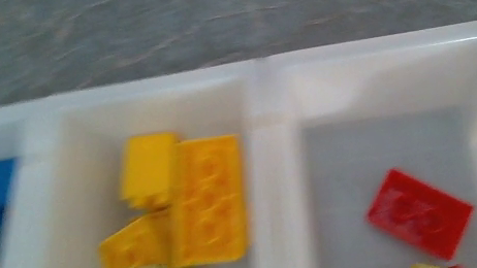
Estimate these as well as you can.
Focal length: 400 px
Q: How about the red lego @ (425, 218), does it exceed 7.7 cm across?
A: Nope.
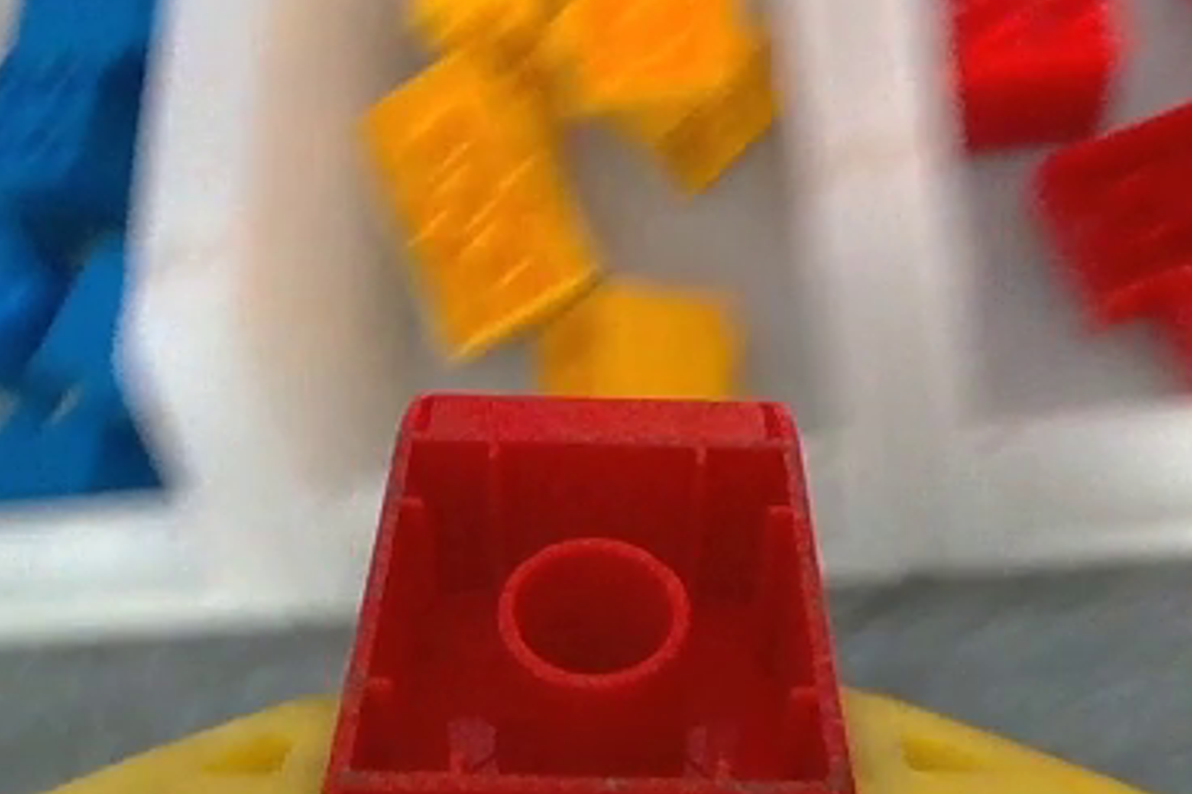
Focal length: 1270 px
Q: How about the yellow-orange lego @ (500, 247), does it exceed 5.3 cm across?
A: Nope.
